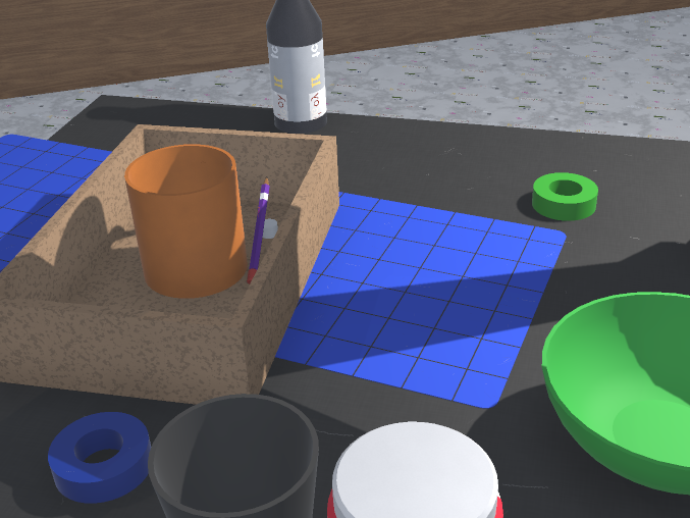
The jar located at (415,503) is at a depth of 387 mm.
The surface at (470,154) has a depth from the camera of 984 mm.
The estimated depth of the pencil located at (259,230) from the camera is 815 mm.
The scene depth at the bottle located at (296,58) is 994 mm.
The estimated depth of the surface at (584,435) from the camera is 548 mm.
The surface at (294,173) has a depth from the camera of 882 mm.
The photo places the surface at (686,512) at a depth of 564 mm.
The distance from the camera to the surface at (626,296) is 654 mm.
